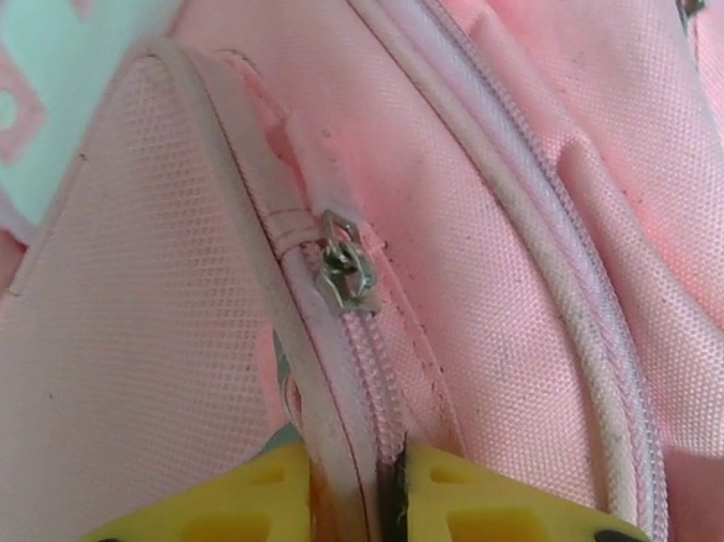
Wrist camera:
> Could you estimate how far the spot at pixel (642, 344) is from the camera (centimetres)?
10.5 centimetres
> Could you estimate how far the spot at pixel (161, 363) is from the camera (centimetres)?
12.7 centimetres
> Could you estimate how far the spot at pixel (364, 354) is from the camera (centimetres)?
9.0 centimetres
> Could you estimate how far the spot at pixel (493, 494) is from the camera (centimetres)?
7.4 centimetres
